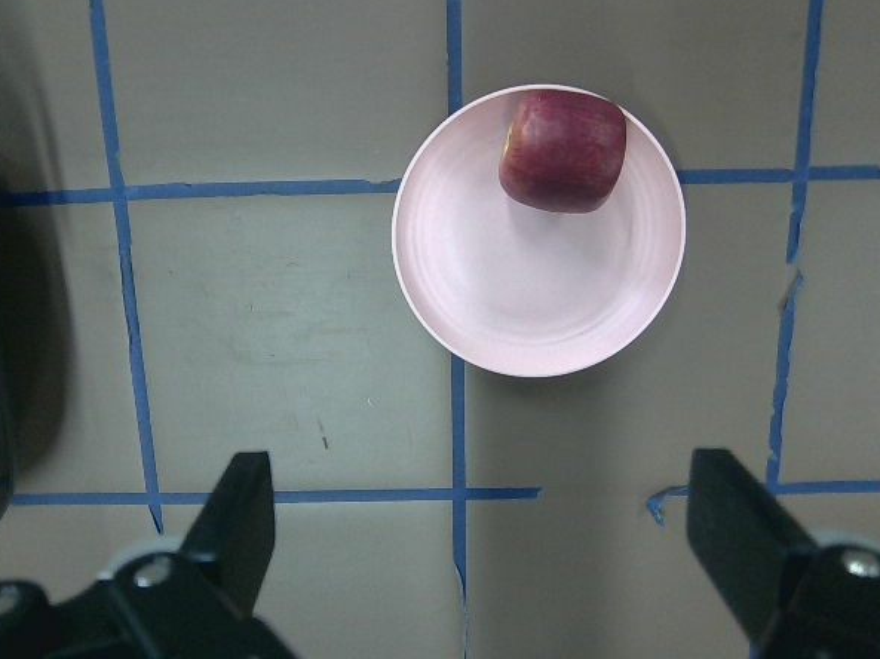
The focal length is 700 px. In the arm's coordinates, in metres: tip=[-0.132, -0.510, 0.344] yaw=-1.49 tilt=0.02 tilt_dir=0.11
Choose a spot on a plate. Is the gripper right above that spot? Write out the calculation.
Plate: pixel (521, 288)
Spot straight below the gripper: (456, 265)
Error right in the picture ≈ 0.047 m
Error up in the picture ≈ -0.018 m
Picture right, in the arm's axes = (cos(yaw), sin(yaw)) = (cos(-1.49), sin(-1.49)) = (0.081, -0.997)
Picture up, in the arm's axes = (-sin(yaw), cos(yaw)) = (0.997, 0.081)
Move = error right · picture right + error up · picture up = 0.047 · (0.081, -0.997) + (-0.018) · (0.997, 0.081) = (-0.014, -0.048) m
Target = tip + move = (-0.132, -0.510) + (-0.014, -0.048) = (-0.146, -0.558) m
Distance to move = √((-0.014)² + (-0.048)²) = 0.050 m
Lined up (within 0.02 m)? 0.050 ≥ 0.02, so no
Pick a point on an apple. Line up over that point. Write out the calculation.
Apple: pixel (564, 150)
Spot straight below the gripper: (456, 265)
Error right in the picture ≈ 0.062 m
Error up in the picture ≈ 0.077 m
Picture right, in the arm's axes = (cos(yaw), sin(yaw)) = (cos(-1.49), sin(-1.49)) = (0.081, -0.997)
Picture up, in the arm's axes = (-sin(yaw), cos(yaw)) = (0.997, 0.081)
Move = error right · picture right + error up · picture up = 0.062 · (0.081, -0.997) + 0.077 · (0.997, 0.081) = (0.082, -0.056) m
Target = tip + move = (-0.132, -0.510) + (0.082, -0.056) = (-0.050, -0.566) m
Distance to move = √(0.082² + (-0.056)²) = 0.099 m
Lined up before the move (within 0.02 m)? 0.099 ≥ 0.02, so no
